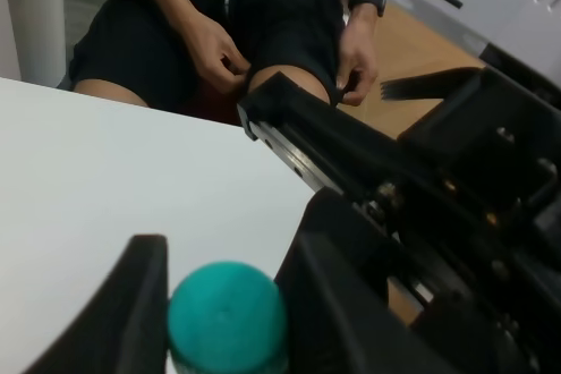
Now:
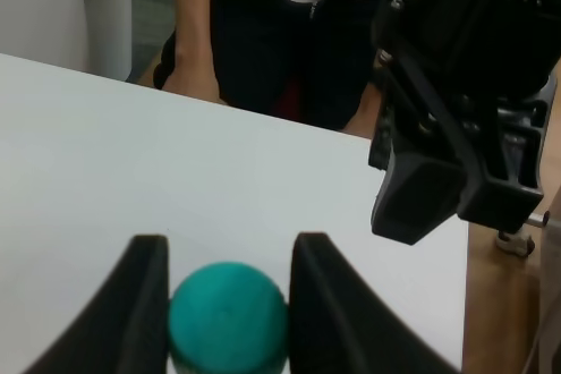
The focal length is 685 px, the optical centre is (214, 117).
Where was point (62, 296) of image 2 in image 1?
out of view
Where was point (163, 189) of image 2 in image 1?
[80, 195]
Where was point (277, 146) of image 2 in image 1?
[197, 148]
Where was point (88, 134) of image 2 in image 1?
[2, 141]
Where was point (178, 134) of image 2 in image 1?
[96, 138]
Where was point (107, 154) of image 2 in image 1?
[21, 161]
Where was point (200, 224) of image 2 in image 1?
[116, 230]
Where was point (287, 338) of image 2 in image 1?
on the gripper
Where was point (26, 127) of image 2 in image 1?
out of view
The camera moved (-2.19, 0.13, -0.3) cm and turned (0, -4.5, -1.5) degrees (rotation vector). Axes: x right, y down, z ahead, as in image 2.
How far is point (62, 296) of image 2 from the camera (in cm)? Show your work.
Match in image 1: out of view, so can't triangulate
Depth by eye: about 42.8 cm
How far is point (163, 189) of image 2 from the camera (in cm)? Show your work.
Match in image 1: (80, 195)
Lens distortion: small
Corrected for the turn = (80, 195) rotated by (0, 4.5, 1.5) degrees = (133, 191)
Parallax in x = 133 - 163 = -30 px
Pixels from centre = 133 - 214 = -81 px
Depth = (focal length * move right - pixels from centre * move ahead) / parallax = (685 * (-2.19) - (-81) * (-0.3)) / (-30) = (-1500.15 - 24.3) / (-30) = -1524.45 / (-30) = 50.8 cm
